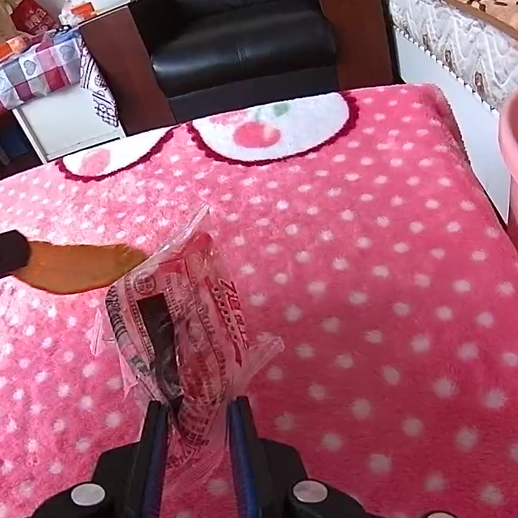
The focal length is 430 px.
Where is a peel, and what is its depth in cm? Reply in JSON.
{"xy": [81, 270], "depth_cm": 19.9}
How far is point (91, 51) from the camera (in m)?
1.162
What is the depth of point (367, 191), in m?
0.213
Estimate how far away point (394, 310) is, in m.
0.160
